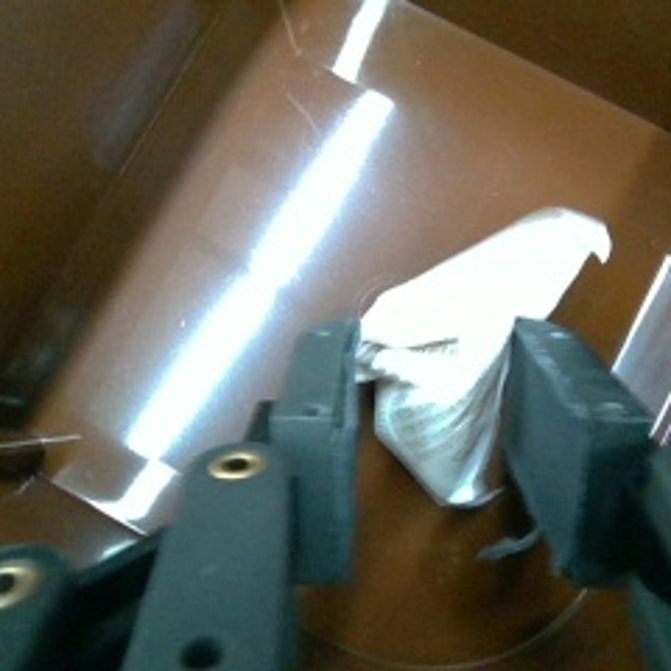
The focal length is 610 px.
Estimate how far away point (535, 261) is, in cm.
10.2
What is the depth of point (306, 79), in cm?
12.7
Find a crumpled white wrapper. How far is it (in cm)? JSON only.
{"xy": [473, 348], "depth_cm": 9.9}
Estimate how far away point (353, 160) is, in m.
0.125
